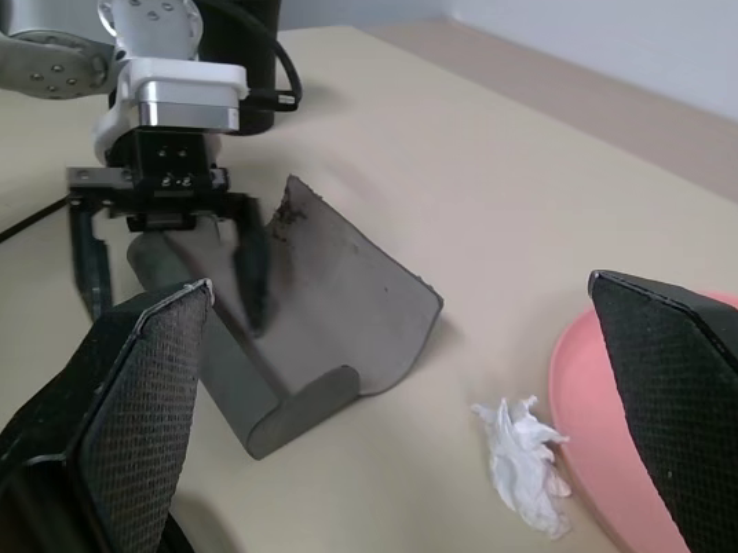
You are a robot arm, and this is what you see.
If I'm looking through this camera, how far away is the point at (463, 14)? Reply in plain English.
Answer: It's about 32.8 inches away.
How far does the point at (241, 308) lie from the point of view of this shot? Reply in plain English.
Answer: 11.4 inches or so.
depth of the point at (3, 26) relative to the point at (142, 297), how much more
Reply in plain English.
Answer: The point at (3, 26) is farther by 6.1 inches.
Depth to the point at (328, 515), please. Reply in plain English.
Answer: 8.8 inches from the camera.
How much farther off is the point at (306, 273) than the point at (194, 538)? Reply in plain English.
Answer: by 4.4 inches
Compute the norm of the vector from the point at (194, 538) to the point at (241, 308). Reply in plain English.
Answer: Best guess: 4.6 inches.
